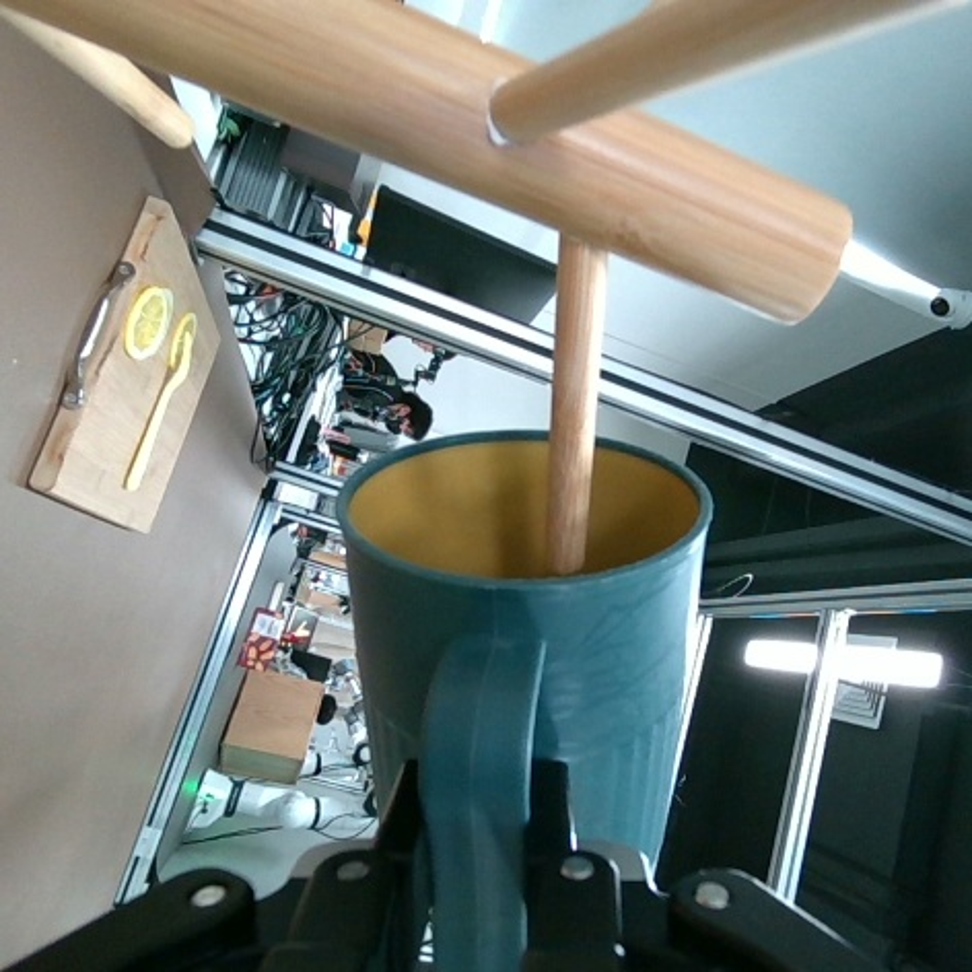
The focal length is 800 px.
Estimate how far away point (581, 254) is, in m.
0.146
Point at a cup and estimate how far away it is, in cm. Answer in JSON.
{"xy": [497, 664], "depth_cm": 13.6}
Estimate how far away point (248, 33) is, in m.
0.120
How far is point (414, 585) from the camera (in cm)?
14.4
